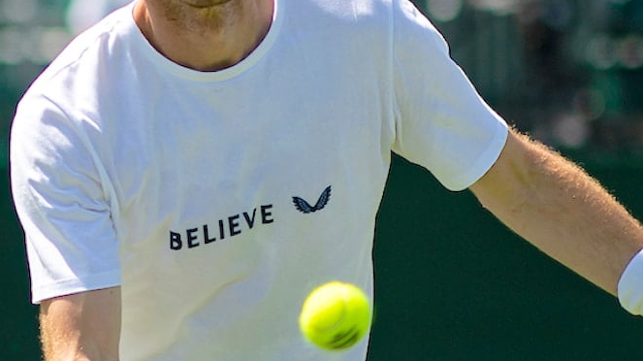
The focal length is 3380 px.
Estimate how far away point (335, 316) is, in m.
6.723
